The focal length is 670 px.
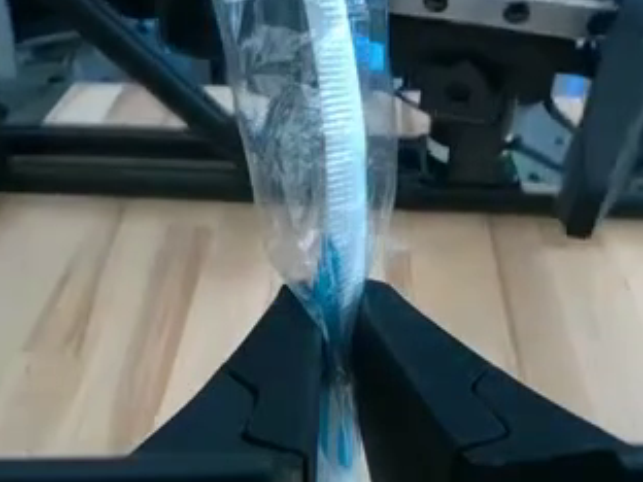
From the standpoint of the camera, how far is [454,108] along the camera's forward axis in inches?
8.24

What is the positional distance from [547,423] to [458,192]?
0.41 m

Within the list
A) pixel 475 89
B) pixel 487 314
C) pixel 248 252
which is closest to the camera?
pixel 475 89

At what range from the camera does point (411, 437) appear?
7.6 centimetres

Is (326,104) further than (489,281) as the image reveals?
No

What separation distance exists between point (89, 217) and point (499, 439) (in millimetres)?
438

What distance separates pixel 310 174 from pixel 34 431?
0.29m

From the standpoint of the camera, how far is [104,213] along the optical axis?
18.35 inches

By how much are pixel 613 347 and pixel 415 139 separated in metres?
0.20

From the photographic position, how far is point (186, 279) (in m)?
0.41

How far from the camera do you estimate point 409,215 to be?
0.47m

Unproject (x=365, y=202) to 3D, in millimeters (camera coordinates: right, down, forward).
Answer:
(6, -5, 92)

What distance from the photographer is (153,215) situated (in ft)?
1.52

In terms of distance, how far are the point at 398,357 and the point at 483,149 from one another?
39.4 cm

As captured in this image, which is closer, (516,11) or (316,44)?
(316,44)

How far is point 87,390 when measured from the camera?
0.35 m

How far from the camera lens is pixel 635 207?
459mm

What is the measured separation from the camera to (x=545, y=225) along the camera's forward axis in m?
0.46

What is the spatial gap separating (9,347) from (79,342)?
0.04 meters

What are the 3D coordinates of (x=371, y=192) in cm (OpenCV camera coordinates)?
(0.7, -0.7, 9.2)

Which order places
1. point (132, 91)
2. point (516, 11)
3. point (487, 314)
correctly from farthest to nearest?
point (132, 91), point (487, 314), point (516, 11)

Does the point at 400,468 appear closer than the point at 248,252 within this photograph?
Yes

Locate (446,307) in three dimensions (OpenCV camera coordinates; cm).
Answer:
(7.2, 3.8, 39.8)
